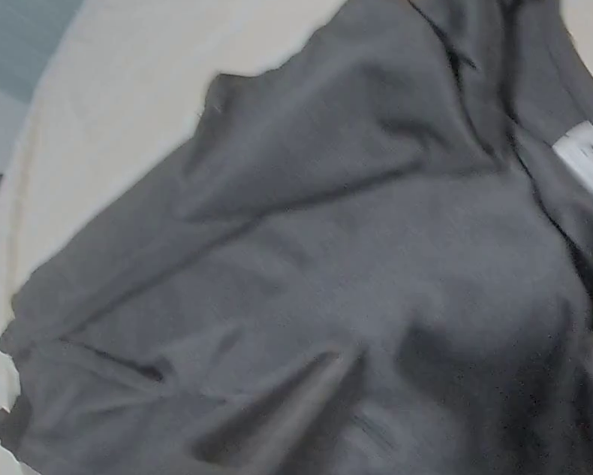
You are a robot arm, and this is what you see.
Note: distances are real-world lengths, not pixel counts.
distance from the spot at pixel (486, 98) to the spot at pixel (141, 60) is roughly 0.42 m
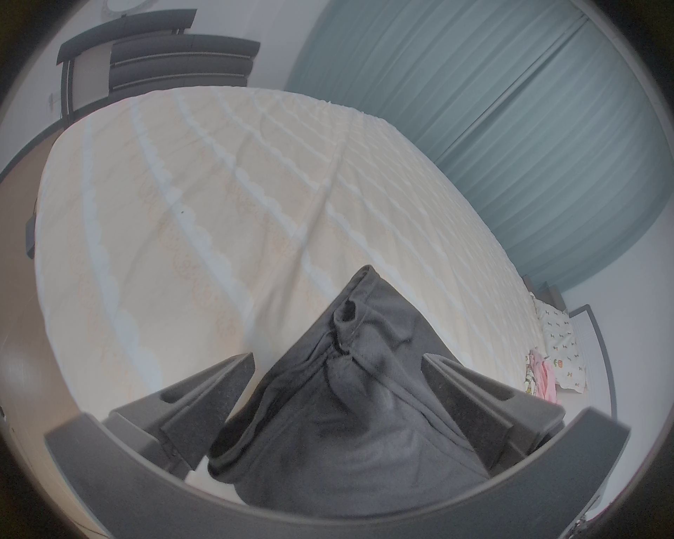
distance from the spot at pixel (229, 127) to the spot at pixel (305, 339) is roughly 0.31 m
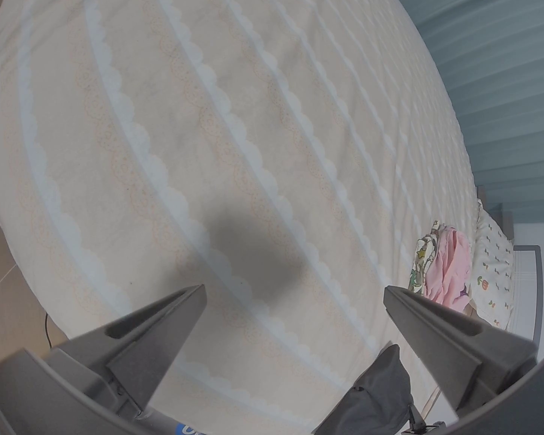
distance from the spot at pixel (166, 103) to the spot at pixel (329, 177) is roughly 0.18 m
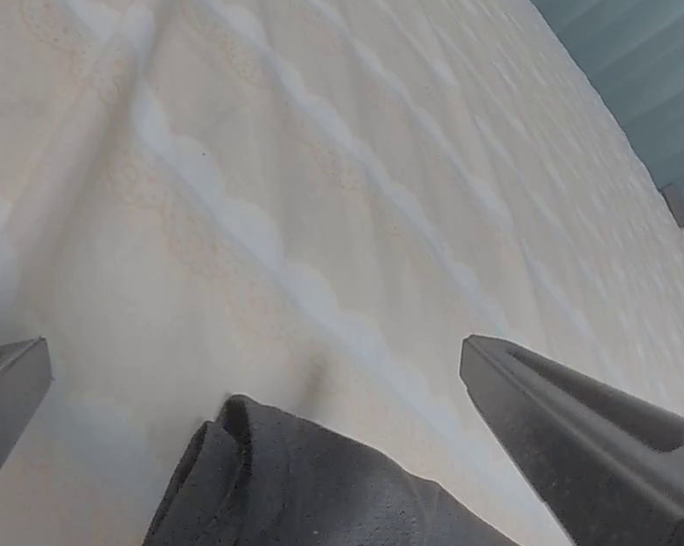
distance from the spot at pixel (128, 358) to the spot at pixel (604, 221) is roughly 0.57 m
